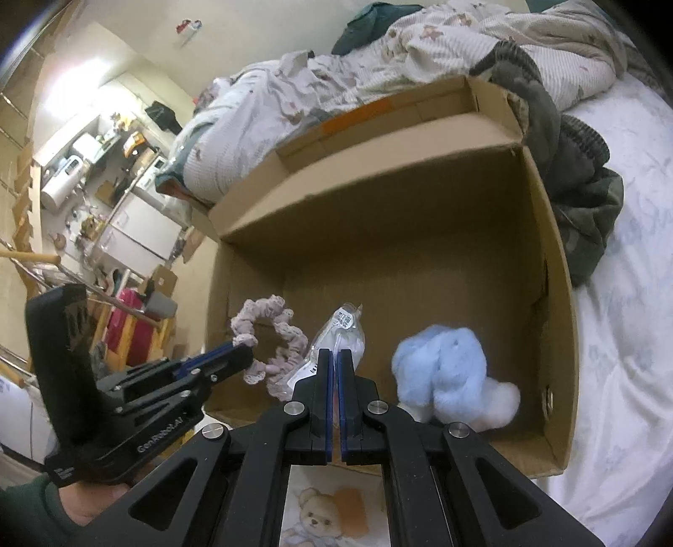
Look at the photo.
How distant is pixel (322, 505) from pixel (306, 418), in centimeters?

roughly 20.8cm

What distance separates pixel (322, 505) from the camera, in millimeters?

roughly 193mm

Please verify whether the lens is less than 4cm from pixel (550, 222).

no

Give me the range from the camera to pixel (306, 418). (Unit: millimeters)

roughly 77mm

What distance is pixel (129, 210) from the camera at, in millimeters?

roughly 1919mm

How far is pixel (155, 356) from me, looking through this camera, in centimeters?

roughly 118.9cm

